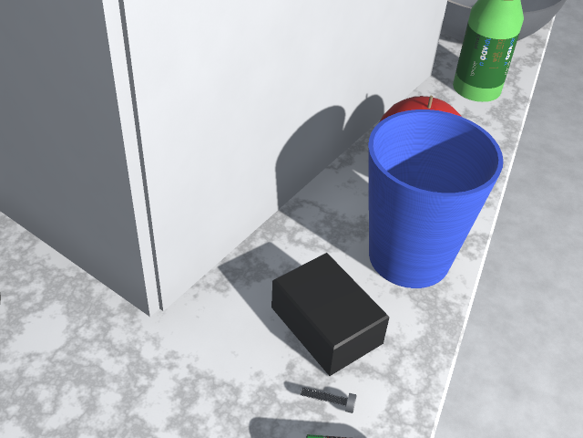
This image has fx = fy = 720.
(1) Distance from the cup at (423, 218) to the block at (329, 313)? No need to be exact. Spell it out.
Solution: Three inches.
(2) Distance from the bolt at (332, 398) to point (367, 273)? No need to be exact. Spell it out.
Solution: Four inches.
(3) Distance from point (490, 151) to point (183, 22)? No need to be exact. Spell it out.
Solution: Nine inches.
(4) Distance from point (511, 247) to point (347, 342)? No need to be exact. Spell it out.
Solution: Fifty-one inches.
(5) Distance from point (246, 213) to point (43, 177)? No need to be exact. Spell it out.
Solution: Six inches.
